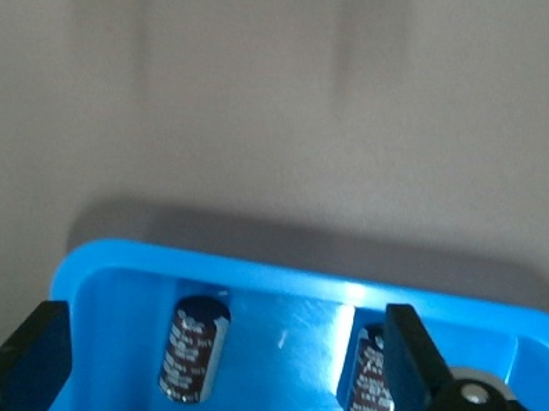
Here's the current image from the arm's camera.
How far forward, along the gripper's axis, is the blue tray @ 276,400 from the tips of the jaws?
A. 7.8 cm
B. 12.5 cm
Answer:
B.
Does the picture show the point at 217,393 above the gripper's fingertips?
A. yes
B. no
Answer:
B.
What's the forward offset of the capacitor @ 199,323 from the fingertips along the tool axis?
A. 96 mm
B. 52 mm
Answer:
A.
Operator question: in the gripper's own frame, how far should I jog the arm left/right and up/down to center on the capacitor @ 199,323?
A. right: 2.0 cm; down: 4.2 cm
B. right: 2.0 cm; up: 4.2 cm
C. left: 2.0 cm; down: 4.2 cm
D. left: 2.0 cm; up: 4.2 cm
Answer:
C.
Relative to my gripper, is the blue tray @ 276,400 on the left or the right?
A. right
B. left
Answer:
A.
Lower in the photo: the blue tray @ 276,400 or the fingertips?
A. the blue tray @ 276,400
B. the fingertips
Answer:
A.
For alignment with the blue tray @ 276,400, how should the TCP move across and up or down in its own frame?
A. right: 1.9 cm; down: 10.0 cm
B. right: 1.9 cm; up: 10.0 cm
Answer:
A.
